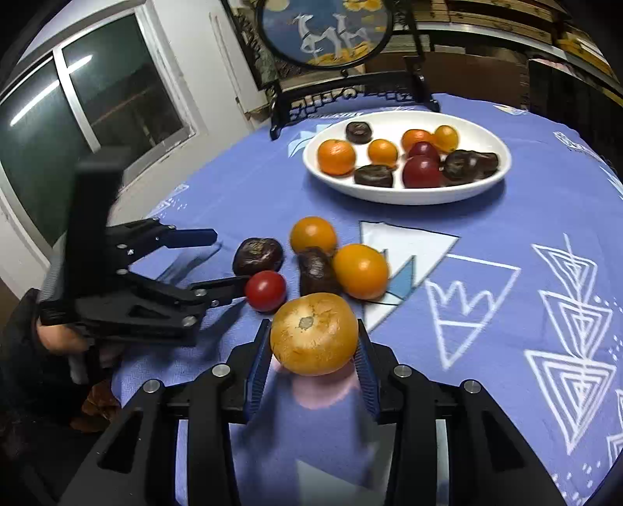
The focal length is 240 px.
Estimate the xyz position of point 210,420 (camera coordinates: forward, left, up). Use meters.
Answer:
(0.052, 0.029, -0.043)

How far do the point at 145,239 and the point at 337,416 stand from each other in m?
0.197

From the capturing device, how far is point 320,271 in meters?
0.147

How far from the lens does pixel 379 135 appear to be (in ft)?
1.053

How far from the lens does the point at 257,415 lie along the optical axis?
0.123m

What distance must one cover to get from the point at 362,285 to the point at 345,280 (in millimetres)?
11

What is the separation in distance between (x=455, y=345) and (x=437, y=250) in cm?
7.9

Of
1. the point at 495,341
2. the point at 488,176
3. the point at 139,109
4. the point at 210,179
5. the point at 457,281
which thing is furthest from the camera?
the point at 139,109

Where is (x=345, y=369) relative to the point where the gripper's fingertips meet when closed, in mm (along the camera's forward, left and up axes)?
(3, -18, -25)

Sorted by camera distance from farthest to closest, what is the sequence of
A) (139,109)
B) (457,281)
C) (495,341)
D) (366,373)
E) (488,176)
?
(139,109)
(488,176)
(457,281)
(495,341)
(366,373)

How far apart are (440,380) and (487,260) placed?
0.102 meters

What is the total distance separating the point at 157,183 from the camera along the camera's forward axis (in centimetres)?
104.1

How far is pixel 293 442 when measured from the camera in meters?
0.107

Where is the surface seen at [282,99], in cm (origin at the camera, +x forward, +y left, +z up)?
(46.3, 7.4, 39.1)

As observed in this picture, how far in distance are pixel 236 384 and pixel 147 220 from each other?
0.659 feet

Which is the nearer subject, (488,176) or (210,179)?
(488,176)

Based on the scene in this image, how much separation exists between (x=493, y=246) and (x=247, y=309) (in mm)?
209

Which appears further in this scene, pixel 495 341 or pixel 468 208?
pixel 468 208

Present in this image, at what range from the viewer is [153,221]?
0.194 meters

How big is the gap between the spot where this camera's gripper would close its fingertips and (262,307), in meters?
0.052

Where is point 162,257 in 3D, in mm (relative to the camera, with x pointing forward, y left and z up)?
(274, 201, 11)

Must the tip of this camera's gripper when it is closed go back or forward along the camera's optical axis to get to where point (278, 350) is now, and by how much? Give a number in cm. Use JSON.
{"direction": "back", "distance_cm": 2.5}

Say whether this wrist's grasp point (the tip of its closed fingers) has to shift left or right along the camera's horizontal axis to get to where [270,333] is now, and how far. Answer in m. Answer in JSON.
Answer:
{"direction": "left", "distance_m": 0.022}

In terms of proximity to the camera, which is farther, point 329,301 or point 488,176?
point 488,176

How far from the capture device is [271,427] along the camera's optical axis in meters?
0.116

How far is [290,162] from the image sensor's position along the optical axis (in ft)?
1.152

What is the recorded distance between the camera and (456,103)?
42.4cm
